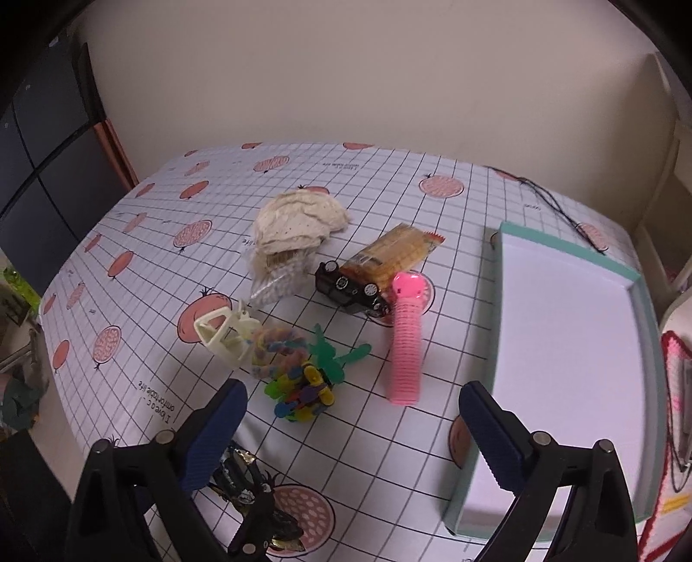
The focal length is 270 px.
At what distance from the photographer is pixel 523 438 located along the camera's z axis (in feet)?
0.206

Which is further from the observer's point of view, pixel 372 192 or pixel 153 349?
pixel 372 192

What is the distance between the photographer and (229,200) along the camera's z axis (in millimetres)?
384

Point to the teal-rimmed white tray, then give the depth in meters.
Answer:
(562, 337), 0.190 meters

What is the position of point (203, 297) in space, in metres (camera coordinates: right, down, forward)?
(-0.165, -0.008, 0.266)

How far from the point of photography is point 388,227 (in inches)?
11.77

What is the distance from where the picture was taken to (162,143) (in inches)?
30.42

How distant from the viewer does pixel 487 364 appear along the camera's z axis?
18.7 cm

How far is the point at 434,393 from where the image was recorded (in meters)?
0.187

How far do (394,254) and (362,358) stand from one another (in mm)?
95

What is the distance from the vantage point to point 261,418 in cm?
18.7

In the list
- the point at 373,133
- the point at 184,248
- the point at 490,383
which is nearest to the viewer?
the point at 490,383

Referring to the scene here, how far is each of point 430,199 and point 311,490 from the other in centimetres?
35.1

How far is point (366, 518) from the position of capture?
139mm

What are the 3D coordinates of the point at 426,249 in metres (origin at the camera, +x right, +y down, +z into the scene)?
(0.074, -0.054, 0.250)

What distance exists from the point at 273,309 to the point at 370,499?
0.185 metres

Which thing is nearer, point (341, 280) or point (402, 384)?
point (402, 384)

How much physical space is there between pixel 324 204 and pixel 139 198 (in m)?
0.630
